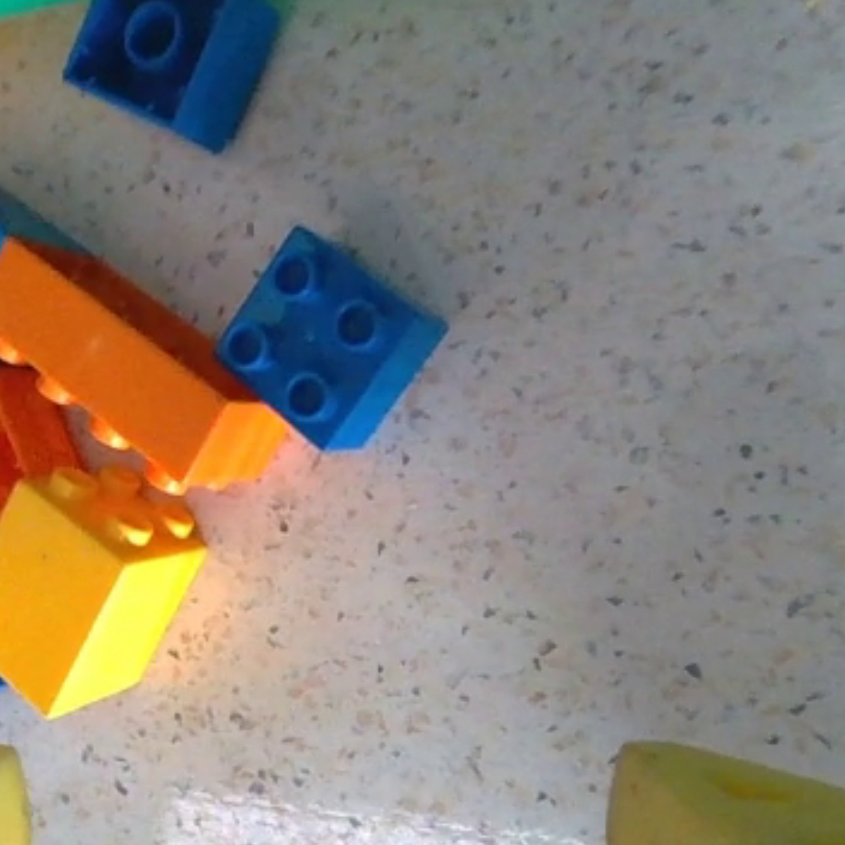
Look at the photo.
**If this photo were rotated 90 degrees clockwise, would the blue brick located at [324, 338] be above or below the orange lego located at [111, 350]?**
below

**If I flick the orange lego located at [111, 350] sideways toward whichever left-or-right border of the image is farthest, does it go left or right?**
right

